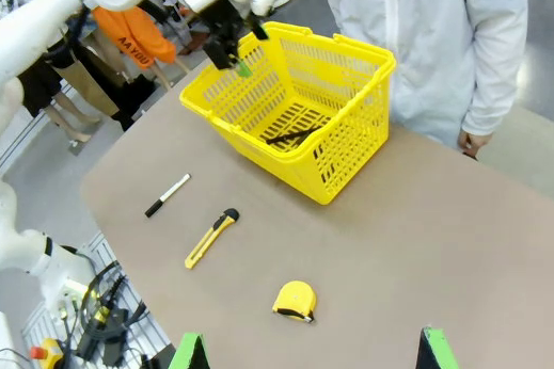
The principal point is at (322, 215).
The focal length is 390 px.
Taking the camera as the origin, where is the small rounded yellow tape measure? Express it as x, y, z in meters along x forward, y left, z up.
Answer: 0.587, 0.039, -0.129
